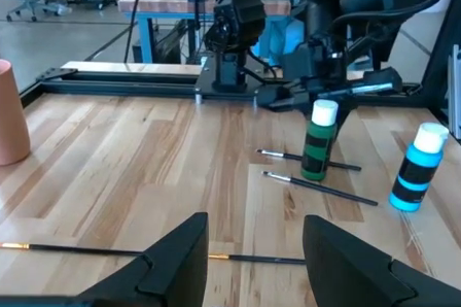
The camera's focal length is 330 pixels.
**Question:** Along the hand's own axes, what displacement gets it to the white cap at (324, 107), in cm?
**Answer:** 9.8 right; 0.1 up; 28.2 forward

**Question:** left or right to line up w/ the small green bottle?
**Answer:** right

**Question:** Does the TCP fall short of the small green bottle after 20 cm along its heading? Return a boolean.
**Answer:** true

